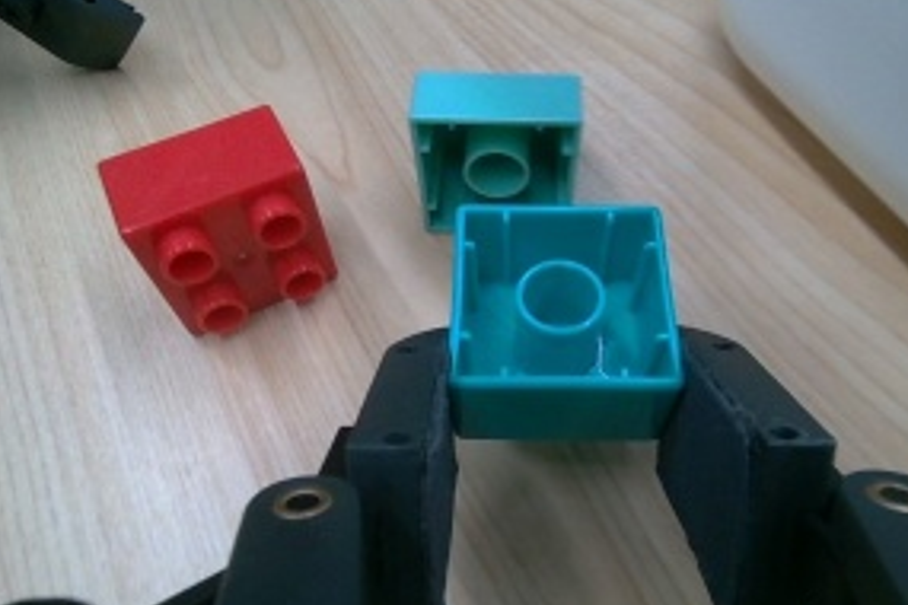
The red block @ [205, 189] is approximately 3cm in width.
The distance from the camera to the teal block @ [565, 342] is 9cm.
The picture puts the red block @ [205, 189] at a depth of 11cm.
